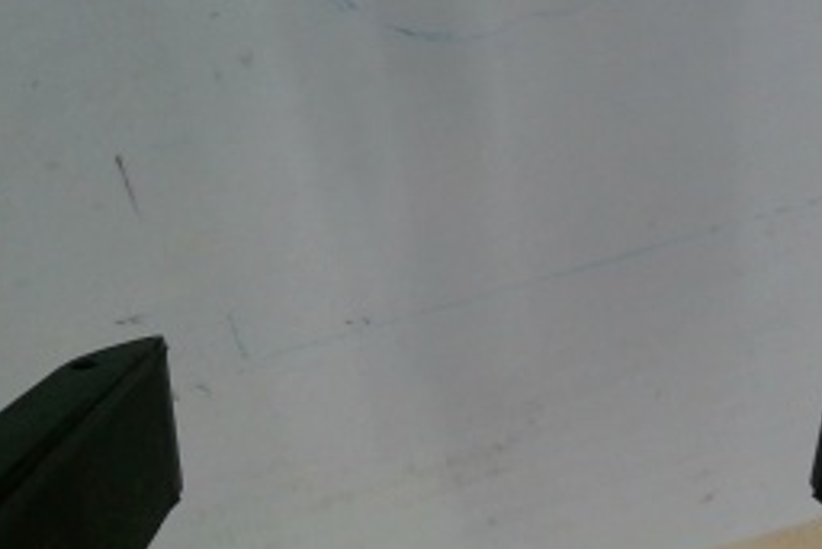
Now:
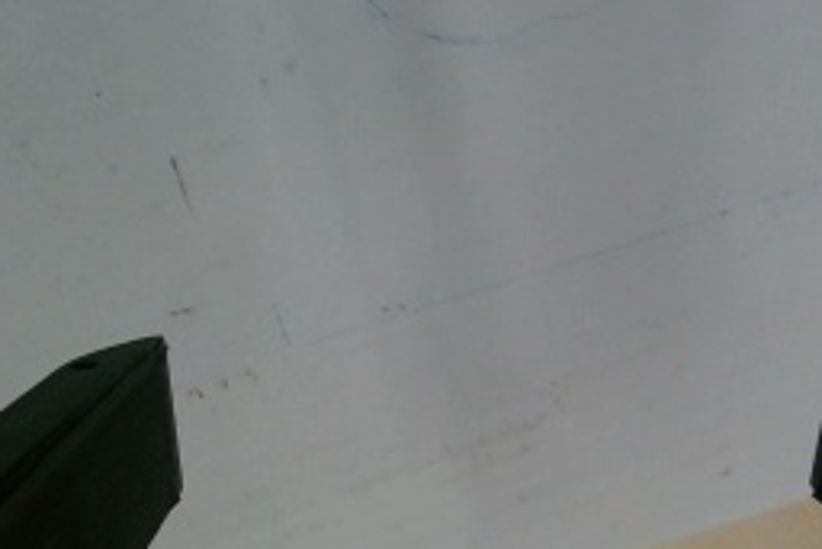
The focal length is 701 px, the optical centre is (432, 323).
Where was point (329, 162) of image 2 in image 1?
[289, 164]
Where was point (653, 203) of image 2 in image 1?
[641, 217]
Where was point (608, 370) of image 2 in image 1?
[587, 391]
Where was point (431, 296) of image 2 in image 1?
[400, 310]
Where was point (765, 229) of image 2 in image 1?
[760, 247]
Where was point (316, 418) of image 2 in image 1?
[274, 435]
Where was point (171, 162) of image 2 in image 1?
[116, 160]
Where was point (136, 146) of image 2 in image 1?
[77, 141]
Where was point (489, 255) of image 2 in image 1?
[463, 268]
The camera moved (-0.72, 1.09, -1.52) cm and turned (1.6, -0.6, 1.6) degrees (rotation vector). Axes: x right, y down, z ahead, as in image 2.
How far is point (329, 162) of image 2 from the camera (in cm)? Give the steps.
Match in image 1: (289, 164)
Lens distortion: small
Without the rotation = (289, 164) rotated by (-1.6, 0.6, -1.6) degrees = (293, 189)
Shift in x = 293 − 329 = -36 px
Pixels from centre = 293 − 432 = -139 px
Depth = (focal length × move right − pixels from centre × move ahead) / shift = (701 × (-0.72) − (-139) × (-1.52)) / (-36) = (-504.72 − 211.28) / (-36) = -716 / (-36) = 19.9 cm
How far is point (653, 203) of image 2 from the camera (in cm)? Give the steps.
Match in image 1: (641, 217)
Lens distortion: small
Without the rotation = (641, 217) rotated by (-1.6, 0.6, -1.6) degrees = (645, 231)
Shift in y = 231 − 203 = 28 px
Pixels from centre = 231 − 323 = -92 px
Depth = (focal length × move down − pixels from centre × move ahead) / shift = (701 × 1.09 − (-92) × (-1.52)) / 28 = (764.09 − 139.84) / 28 = 624.25 / 28 = 22.3 cm
